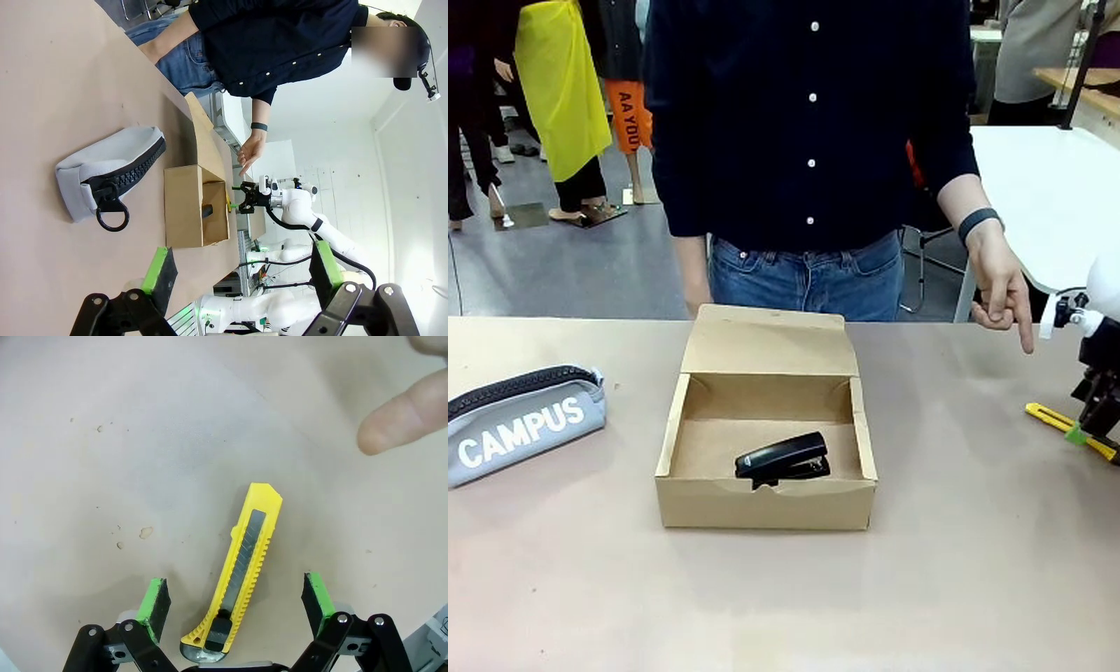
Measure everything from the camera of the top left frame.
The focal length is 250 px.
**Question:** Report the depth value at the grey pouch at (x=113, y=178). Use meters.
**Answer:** ~0.281 metres

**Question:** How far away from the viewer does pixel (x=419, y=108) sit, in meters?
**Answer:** ~1.929 metres

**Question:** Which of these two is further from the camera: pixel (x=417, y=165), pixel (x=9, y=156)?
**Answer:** pixel (x=417, y=165)

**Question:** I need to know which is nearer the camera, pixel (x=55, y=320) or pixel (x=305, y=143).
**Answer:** pixel (x=55, y=320)

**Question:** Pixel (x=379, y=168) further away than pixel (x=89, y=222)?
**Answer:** yes

